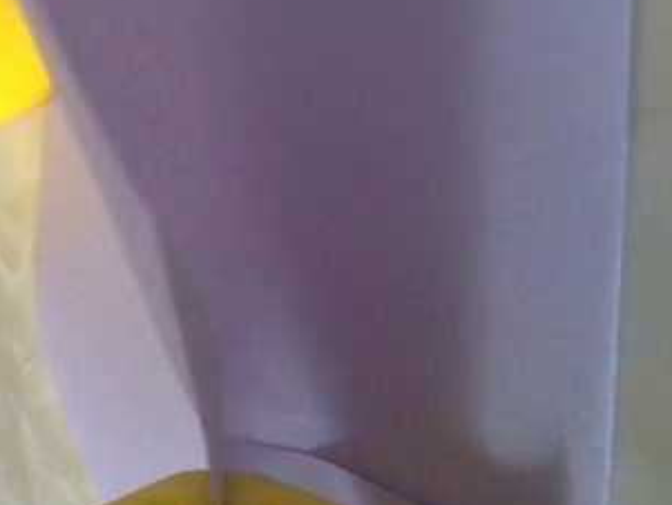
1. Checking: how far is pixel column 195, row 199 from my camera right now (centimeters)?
Roughly 12 cm
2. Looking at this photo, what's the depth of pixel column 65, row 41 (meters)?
Roughly 0.13 m
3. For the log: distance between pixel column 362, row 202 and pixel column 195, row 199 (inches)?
Roughly 1 in
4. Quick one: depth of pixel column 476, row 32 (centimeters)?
Roughly 8 cm
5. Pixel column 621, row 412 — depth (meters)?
Roughly 0.08 m
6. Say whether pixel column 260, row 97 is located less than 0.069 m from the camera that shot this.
No
